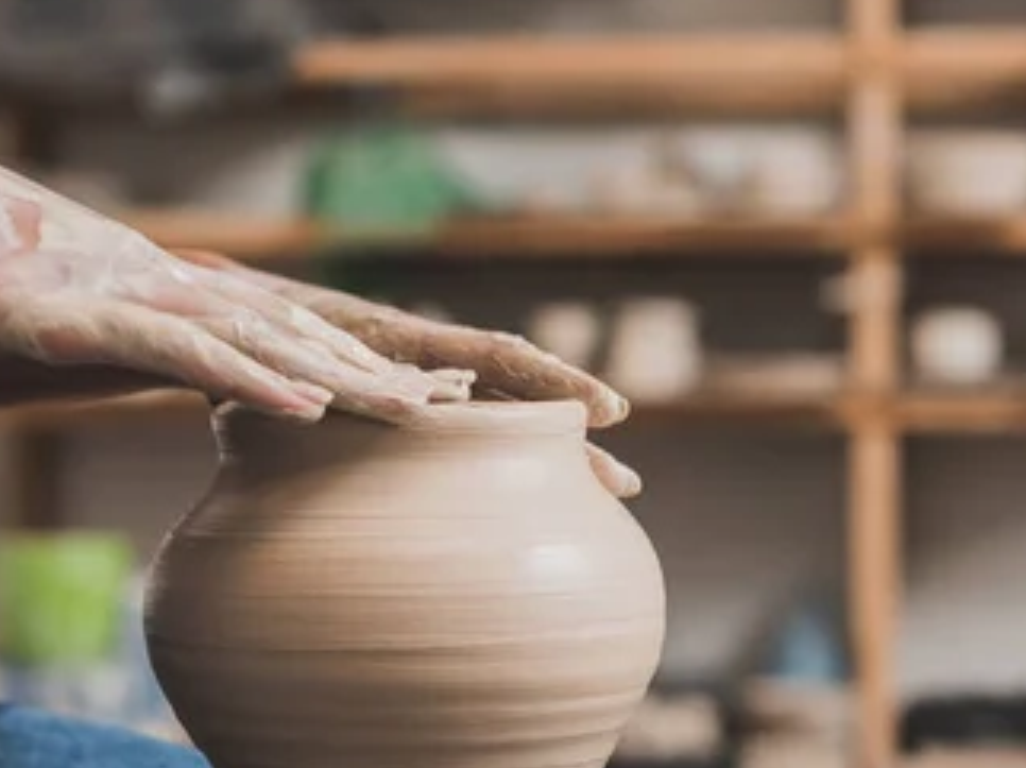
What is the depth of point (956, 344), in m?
4.40
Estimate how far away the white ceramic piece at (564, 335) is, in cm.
437.1
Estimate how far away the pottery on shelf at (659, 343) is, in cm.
437.9
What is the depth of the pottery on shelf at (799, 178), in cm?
435.9
